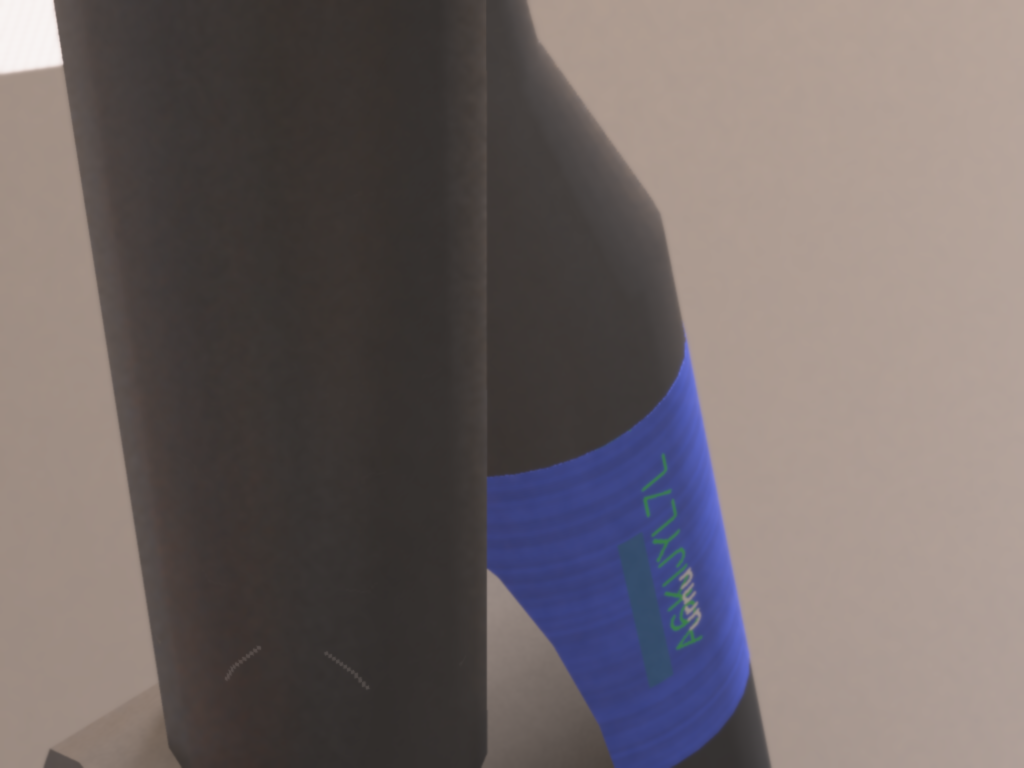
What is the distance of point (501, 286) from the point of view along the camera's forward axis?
0.519 meters

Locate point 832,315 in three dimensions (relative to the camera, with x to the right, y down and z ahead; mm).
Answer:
(74, -16, 745)

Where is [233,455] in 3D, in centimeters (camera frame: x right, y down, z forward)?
(-3.1, 0.8, 35.8)

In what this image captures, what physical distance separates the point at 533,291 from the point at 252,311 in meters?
0.187

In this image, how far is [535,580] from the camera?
0.551 metres

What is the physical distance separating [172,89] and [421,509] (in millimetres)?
80

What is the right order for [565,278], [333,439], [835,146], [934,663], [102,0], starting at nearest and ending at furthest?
[102,0] < [333,439] < [565,278] < [934,663] < [835,146]

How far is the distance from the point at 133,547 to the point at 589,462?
214 millimetres

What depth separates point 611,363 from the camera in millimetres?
531

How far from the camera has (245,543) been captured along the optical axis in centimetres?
37.1

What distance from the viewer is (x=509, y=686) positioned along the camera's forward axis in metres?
0.444

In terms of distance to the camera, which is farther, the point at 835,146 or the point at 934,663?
the point at 835,146

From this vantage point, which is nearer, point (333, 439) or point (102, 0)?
point (102, 0)

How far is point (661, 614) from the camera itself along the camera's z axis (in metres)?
0.564

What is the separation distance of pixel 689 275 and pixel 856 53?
0.097 meters

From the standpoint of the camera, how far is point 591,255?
0.524 m

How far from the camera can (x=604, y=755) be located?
1.474ft

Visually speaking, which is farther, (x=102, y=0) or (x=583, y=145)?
(x=583, y=145)

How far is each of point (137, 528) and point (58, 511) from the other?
1.161 feet

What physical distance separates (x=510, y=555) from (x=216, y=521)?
182 mm

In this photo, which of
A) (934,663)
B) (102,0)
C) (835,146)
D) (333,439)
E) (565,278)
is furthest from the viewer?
(835,146)

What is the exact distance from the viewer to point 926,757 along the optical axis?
628 mm

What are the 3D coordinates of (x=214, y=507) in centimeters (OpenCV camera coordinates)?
(-3.4, 1.4, 36.7)
